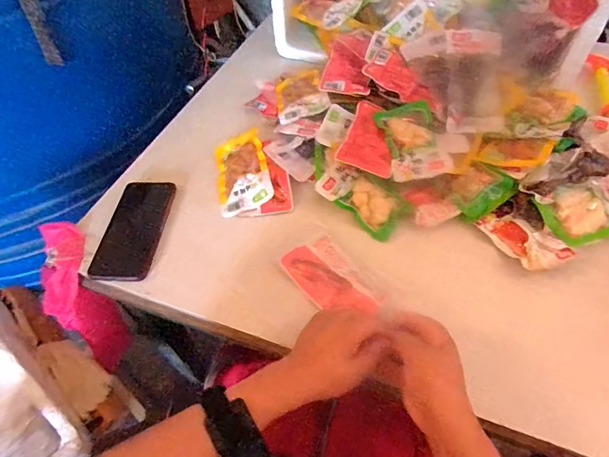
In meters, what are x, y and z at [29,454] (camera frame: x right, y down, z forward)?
(-0.331, 0.272, 0.468)

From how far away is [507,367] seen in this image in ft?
1.33

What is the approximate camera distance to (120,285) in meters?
0.49

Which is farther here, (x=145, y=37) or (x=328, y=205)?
(x=145, y=37)

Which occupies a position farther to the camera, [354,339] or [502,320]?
[502,320]

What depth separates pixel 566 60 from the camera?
1.918 ft

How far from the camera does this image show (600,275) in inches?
18.11

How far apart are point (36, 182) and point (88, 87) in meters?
0.23

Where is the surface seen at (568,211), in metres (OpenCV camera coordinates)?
(0.329, -0.021, 0.492)

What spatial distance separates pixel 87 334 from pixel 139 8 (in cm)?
70.0

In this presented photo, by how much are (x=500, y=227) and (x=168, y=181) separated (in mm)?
475

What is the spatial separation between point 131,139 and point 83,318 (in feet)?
1.96

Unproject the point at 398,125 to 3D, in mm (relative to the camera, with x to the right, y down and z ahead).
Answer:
(134, -146, 559)

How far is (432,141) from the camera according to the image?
21.51 inches

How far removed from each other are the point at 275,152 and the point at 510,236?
338 millimetres

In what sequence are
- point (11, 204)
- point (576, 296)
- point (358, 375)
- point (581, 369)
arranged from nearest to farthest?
point (358, 375)
point (581, 369)
point (576, 296)
point (11, 204)

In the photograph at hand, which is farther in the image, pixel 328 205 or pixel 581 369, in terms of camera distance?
pixel 328 205

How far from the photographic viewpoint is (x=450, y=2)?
629 millimetres

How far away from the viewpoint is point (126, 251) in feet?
1.71

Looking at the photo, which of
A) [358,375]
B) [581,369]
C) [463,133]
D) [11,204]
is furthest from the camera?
[11,204]

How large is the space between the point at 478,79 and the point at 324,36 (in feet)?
1.02

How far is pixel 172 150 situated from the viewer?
2.134 feet

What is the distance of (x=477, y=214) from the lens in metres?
0.51
